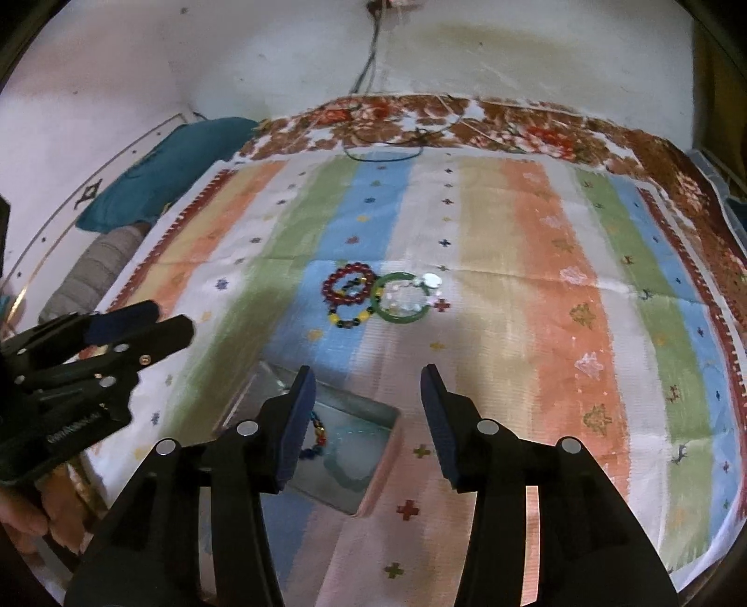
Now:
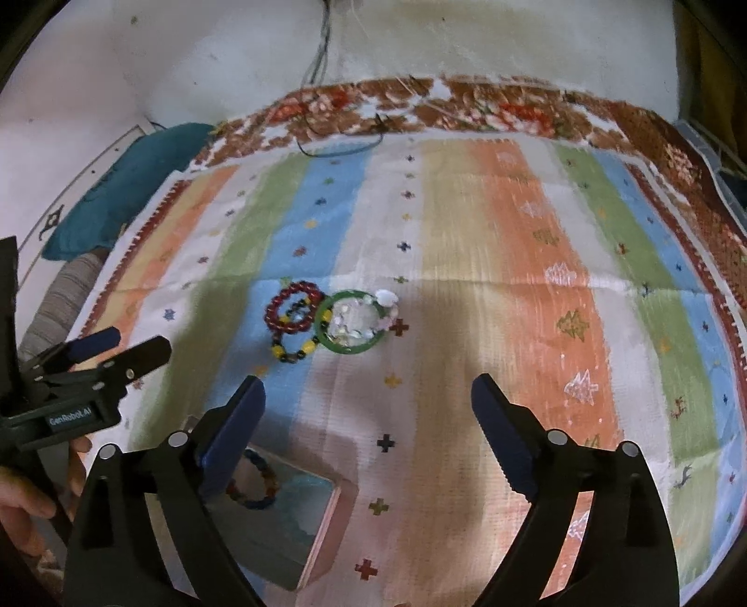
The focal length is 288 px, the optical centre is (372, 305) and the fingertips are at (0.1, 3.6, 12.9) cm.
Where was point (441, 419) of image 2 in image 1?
[476, 377]
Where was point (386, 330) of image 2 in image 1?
[431, 305]
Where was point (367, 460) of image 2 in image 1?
[413, 410]
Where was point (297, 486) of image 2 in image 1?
[352, 433]
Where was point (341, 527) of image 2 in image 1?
[388, 469]
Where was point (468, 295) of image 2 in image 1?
[498, 284]
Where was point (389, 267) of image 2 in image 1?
[432, 258]
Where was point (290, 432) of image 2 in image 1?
[345, 385]
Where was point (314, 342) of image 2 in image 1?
[369, 312]
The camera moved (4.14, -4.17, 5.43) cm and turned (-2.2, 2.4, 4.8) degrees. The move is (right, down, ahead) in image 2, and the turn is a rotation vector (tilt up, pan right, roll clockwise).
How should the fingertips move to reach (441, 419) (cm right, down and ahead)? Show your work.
Same point in image 1: (476, 377)
Lens distortion: small
Corrected for the turn = (476, 377) rotated by (2.2, -2.4, -4.8) degrees = (467, 356)
Shift in y = 356 − 419 = -63 px
Pixels from centre = 356 − 305 = 51 px
Depth = (focal length × move down − pixels from centre × move ahead) / shift = (288 × (-4.17) − 51 × 5.43) / (-63) = (-1200.96 − 276.93) / (-63) = -1477.89 / (-63) = 23.5 cm
Right of the camera ≈ 6.1 cm
Down from the camera ≈ 10.1 cm
From the fingertips = (right, down, depth) − fingertips = (6.1, 10.1, 23.5) − (0.1, 3.6, 12.9) = (6.0, 6.5, 10.6) cm
If I closed now, would that point be between the fingertips? no
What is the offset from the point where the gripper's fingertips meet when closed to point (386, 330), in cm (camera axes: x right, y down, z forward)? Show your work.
Same point in image 1: (431, 305)
Lens distortion: small
Corrected for the turn = (431, 305) rotated by (2.2, -2.4, -4.8) degrees = (418, 290)
Shift in y = 290 − 330 = -40 px
Pixels from centre = 290 − 305 = -15 px
Depth = (focal length × move down − pixels from centre × move ahead) / shift = (288 × (-4.17) − (-15) × 5.43) / (-40) = (-1200.96 − (-81.45)) / (-40) = -1119.51 / (-40) = 28.0 cm
Right of the camera = (x − centre x) × depth / focal length = (386 − 372) × 28.0 / 288 = 1.4 cm
Down from the camera = (y − centre y) × depth / focal length = (330 − 305) × 28.0 / 288 = 2.4 cm
From the fingertips = (right, down, depth) − fingertips = (1.4, 2.4, 28.0) − (0.1, 3.6, 12.9) = (1.3, -1.2, 15.1) cm
If I closed now, would that point be between the fingertips? no
